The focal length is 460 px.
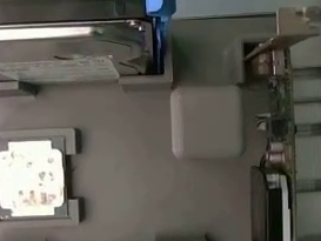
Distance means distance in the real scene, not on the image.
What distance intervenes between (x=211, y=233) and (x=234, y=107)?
161 mm

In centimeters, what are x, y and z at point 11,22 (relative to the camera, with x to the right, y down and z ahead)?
(-5.5, -3.6, 17.4)

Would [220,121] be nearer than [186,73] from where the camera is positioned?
Yes

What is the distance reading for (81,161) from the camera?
0.320m

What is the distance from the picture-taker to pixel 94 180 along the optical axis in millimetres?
319

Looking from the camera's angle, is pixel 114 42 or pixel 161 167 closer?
pixel 114 42

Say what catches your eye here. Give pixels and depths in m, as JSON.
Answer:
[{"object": "gpu", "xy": [274, 214], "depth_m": 0.243}, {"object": "hard drive", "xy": [29, 38], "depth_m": 0.180}]

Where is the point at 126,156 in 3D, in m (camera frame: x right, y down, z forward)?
(-0.023, 0.025, 0.319)

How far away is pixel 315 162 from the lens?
32.4cm

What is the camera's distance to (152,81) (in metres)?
0.284

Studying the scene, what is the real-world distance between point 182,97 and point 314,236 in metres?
0.196

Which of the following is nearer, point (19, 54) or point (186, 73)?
point (19, 54)

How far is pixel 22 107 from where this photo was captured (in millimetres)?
320

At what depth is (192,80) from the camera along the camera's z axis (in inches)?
12.69

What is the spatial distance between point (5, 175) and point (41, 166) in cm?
2.5

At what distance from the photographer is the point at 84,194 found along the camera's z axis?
319 mm

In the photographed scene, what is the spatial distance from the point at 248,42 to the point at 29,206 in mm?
175

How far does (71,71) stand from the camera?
0.844ft
